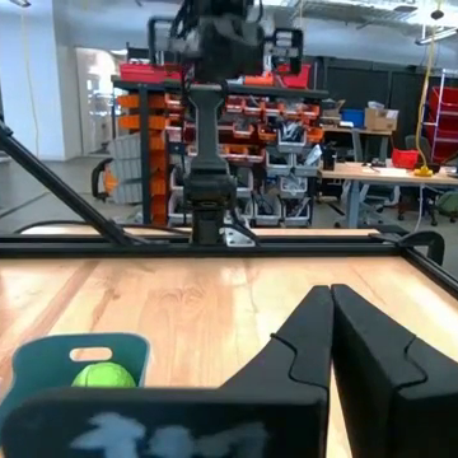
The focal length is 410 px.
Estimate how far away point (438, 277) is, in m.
0.647
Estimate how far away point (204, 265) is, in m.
0.669
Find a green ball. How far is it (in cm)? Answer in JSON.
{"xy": [103, 374], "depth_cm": 31.3}
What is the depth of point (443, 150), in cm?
365.1
